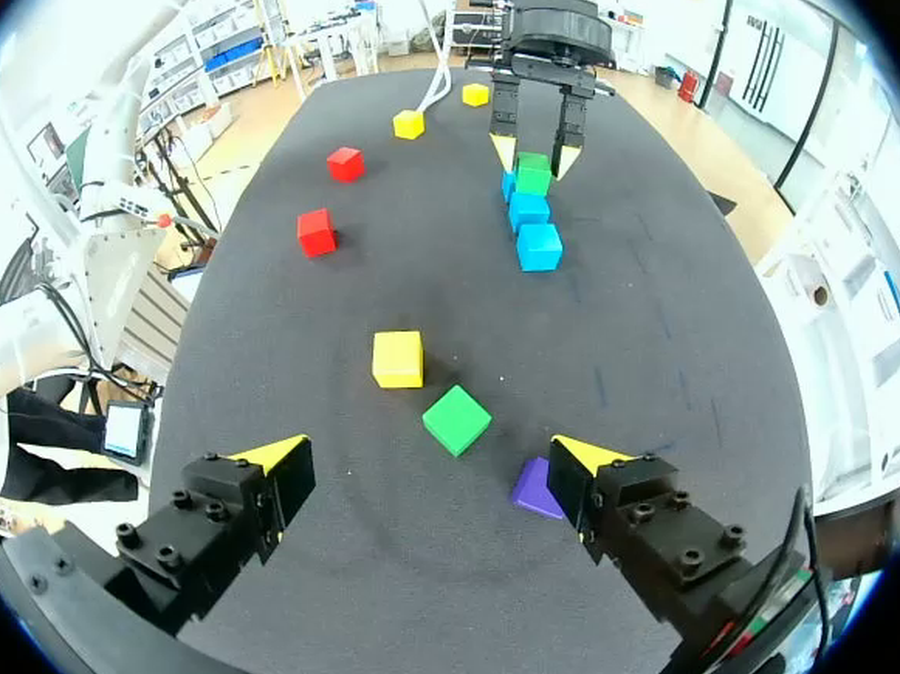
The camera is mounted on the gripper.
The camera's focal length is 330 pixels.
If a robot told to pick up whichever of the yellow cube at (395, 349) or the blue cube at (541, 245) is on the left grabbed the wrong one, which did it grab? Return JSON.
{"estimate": "the blue cube"}
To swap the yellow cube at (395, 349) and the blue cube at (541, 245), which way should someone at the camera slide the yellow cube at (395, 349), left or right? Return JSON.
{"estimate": "right"}
